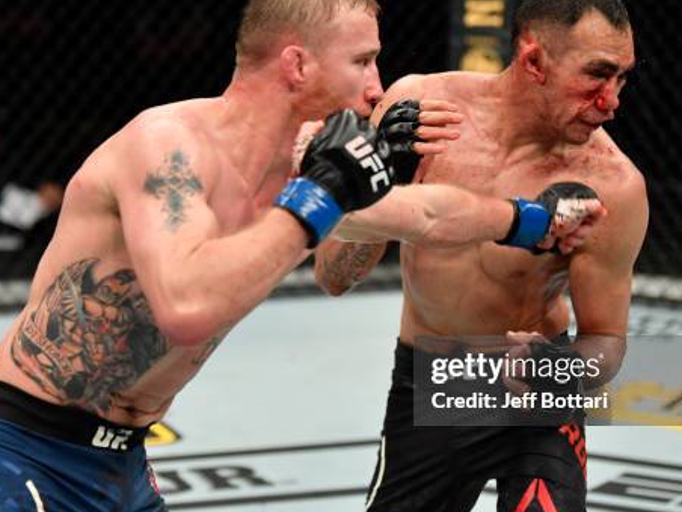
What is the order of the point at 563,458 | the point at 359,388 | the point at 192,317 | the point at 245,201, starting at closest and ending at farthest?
1. the point at 192,317
2. the point at 245,201
3. the point at 563,458
4. the point at 359,388

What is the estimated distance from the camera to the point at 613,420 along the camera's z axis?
821 cm

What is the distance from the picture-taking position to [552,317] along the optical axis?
5044 millimetres

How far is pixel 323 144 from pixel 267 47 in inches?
14.2

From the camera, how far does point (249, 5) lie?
12.7 feet

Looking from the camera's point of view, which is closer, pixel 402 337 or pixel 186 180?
pixel 186 180

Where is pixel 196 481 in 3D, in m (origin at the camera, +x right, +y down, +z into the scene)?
(-0.37, 0.58, 7.12)

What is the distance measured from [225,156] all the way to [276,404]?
477cm

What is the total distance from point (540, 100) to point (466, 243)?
0.43m

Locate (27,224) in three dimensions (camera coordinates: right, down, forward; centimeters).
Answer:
(-145, -15, 1275)

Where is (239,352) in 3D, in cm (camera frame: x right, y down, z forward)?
(-36, 34, 967)

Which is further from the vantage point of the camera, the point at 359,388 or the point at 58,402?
the point at 359,388

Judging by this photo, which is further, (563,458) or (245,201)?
(563,458)

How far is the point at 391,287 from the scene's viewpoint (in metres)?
12.1

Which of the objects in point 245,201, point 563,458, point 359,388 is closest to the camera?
point 245,201

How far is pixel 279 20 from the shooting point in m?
3.75

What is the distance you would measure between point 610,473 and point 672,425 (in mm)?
882

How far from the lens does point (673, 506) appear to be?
6.94 metres

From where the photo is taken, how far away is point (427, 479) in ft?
15.9

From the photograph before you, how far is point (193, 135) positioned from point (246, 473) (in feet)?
11.9

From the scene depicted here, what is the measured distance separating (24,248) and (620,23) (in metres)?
8.22

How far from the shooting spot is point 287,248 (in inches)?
130

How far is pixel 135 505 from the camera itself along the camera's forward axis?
4063 mm
